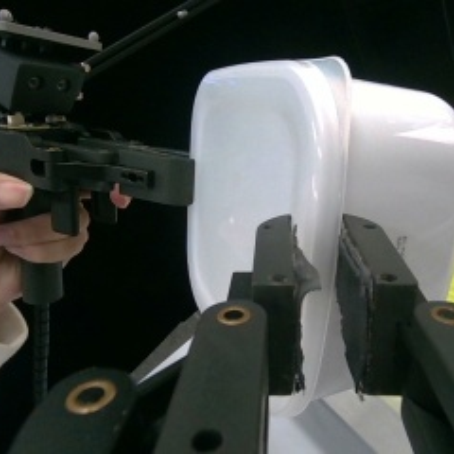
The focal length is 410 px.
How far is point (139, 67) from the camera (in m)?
1.095
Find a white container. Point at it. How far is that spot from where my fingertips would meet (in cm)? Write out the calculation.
Where the fingertips would meet: at (313, 250), depth: about 11.2 cm
White container: at (318, 146), depth: about 11.4 cm
Ahead = object depth - fingertip depth = 11.4 - 11.2 = 0.2 cm
Right of the fingertips: about 0.2 cm
Down from the fingertips: about -2.9 cm
Distance = sqrt(ahead^2 + right^2 + down^2) = sqrt(0.2^2 + 0.2^2 + (-2.9)^2) = 2.9 cm
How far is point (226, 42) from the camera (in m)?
1.182
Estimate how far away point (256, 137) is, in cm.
16.7
